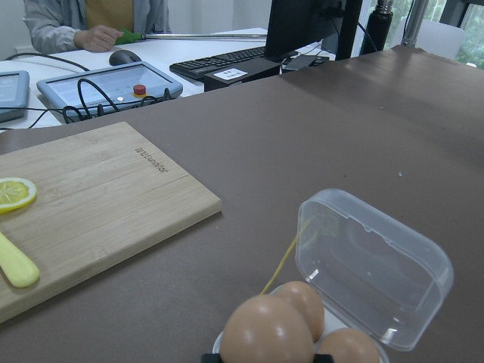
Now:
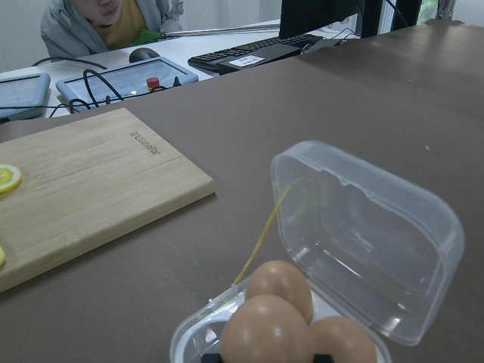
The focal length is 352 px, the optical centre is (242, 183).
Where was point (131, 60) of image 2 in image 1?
[112, 63]
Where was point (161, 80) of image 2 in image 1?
[147, 87]
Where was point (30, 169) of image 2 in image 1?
[43, 183]
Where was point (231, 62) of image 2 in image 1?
[215, 74]
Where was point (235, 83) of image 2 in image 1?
[226, 100]
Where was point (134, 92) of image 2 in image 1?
[120, 99]
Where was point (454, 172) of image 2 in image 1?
[422, 197]
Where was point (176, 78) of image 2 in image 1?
[166, 89]
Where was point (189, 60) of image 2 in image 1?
[171, 66]
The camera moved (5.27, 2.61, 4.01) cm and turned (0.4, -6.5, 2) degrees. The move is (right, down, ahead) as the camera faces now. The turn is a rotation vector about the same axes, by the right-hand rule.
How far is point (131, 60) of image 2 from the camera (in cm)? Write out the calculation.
In image 1: (112, 63)
Lens distortion: small
With the camera's turn undone = (112, 63) rotated by (-0.4, 6.5, -2) degrees = (152, 74)
Disparity in x = 152 - 131 = 21 px
Pixels from centre = 152 - 242 = -90 px
Depth = (focal length * move right - pixels from centre * move ahead) / disparity = (352 * 5.27 - (-90) * 4.01) / 21 = (1855.04 - (-360.9)) / 21 = 2215.94 / 21 = 105.5 cm
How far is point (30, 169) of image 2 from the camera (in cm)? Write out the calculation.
In image 1: (43, 183)
Lens distortion: small
With the camera's turn undone = (43, 183) rotated by (-0.4, 6.5, -2) degrees = (93, 191)
Disparity in x = 93 - 30 = 63 px
Pixels from centre = 93 - 242 = -149 px
Depth = (focal length * move right - pixels from centre * move ahead) / disparity = (352 * 5.27 - (-149) * 4.01) / 63 = (1855.04 - (-597.49)) / 63 = 2452.53 / 63 = 38.9 cm
